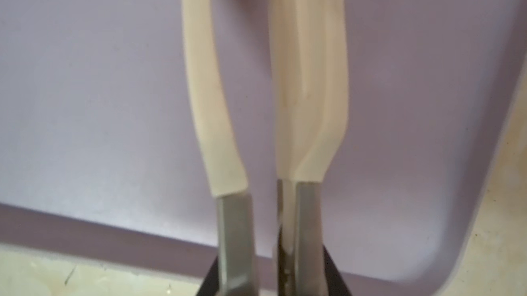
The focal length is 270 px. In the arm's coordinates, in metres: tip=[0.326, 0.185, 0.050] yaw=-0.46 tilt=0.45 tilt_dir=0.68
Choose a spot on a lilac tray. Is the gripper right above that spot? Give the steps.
Lilac tray: at (38, 147)
Where the gripper would land: (250, 217)
Offset right in the image ≈ -0.087 m
Offset up in the image ≈ 0.036 m
Image right, in the arm's axes = (cos(yaw), sin(yaw)) = (cos(-0.46), sin(-0.46)) = (0.896, -0.444)
Image up, in the arm's axes = (-sin(yaw), cos(yaw)) = (0.444, 0.896)
Move = offset right · image right + offset up · image up = -0.087 · (0.896, -0.444) + 0.036 · (0.444, 0.896) = (-0.062, 0.071) m
New position = tip + move = (0.326, 0.185) + (-0.062, 0.071) = (0.264, 0.256) m
Distance to move = √((-0.062)² + 0.071²) = 0.094 m
Lined up (within 0.02 m)? 0.094 ≥ 0.02, so no
